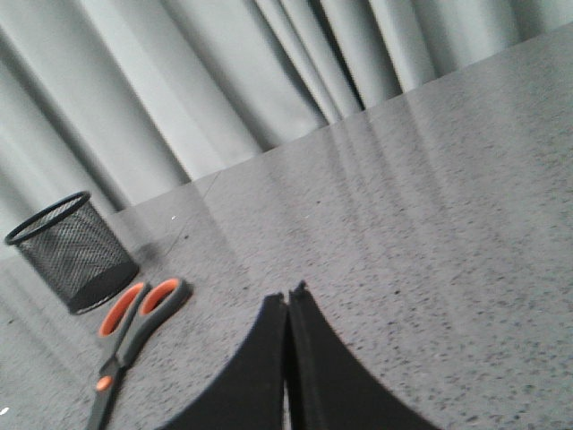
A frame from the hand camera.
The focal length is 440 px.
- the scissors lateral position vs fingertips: 12.0 centimetres to the left
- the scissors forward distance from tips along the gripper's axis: 21.4 centimetres
